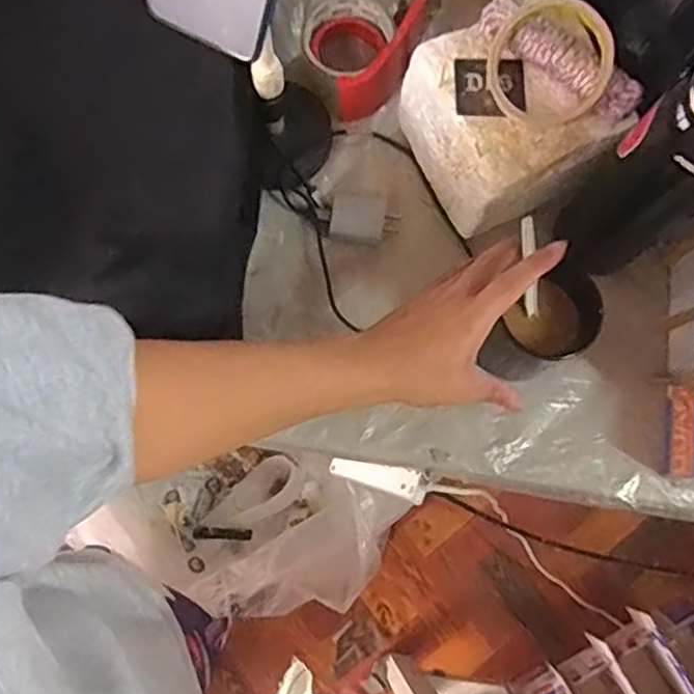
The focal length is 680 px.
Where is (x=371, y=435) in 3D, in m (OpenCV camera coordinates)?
(0.021, 0.078, 0.602)

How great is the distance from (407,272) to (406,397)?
0.632 feet

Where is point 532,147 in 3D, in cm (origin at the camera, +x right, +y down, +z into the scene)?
(14.4, -15.5, 54.3)

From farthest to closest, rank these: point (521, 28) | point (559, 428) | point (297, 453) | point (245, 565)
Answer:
point (297, 453) → point (245, 565) → point (559, 428) → point (521, 28)

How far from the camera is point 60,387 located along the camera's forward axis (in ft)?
1.02

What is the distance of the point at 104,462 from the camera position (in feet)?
1.15

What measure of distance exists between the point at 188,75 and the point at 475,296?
0.31 meters

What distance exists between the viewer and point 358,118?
2.200 ft

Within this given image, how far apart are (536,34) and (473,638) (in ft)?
3.69

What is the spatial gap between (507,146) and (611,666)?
0.85 metres

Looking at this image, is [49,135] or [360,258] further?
[360,258]

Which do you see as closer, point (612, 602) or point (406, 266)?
point (406, 266)

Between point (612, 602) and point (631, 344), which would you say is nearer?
point (631, 344)

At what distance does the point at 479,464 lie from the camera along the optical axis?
605 mm

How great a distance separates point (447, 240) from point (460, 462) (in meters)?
0.21

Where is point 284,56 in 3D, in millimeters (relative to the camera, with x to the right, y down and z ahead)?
(-64, -294, 693)

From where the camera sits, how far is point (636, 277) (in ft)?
2.11

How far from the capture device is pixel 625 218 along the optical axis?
57.0 centimetres

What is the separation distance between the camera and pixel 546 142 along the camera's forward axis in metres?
0.54

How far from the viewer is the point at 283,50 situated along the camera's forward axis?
0.69 meters

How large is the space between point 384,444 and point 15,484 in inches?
14.50

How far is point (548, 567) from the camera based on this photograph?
133.4 centimetres

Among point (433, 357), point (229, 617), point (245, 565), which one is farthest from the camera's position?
point (245, 565)
